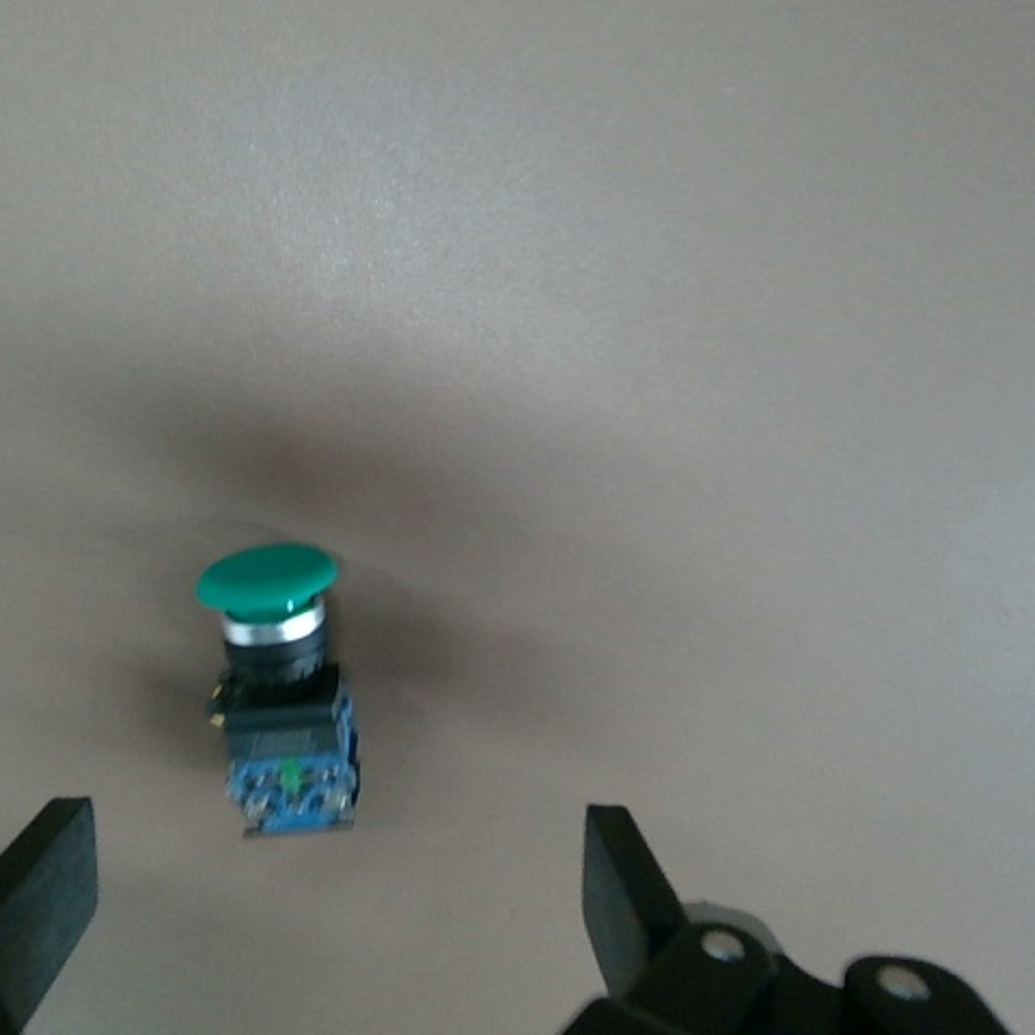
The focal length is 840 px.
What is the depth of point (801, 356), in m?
0.241
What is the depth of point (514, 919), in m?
0.279
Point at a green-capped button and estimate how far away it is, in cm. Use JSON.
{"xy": [264, 583], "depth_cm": 22.3}
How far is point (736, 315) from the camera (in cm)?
23.8
